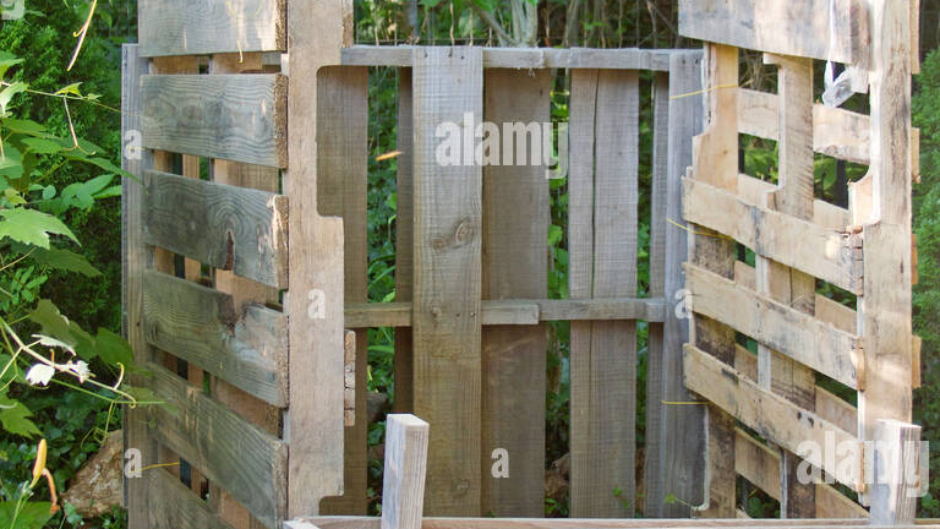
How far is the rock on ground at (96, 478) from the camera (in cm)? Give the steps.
Edge pixels: (122, 432), (64, 503)
Real span ≈ 34.1 cm
Apparent span = sqrt((122 - 64)^2 + (503 - 432)^2) = 92 px
Focal length ≈ 1430 px
Distance from the camera = focal length * real span / apparent span = 1430 * 34.1 / 92 = 530.0 cm
